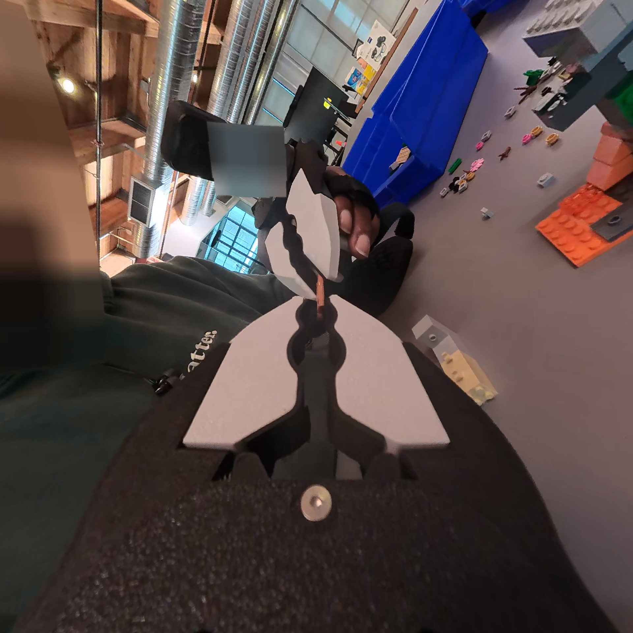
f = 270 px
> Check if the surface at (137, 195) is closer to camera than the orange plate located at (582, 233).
no
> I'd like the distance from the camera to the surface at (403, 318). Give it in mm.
around 275 millimetres
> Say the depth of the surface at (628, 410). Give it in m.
around 0.107 metres
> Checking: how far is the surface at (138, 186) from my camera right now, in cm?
around 374.2 centimetres
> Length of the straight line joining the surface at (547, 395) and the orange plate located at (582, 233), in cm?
around 9.7 centimetres
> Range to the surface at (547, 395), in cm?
around 13.3 centimetres
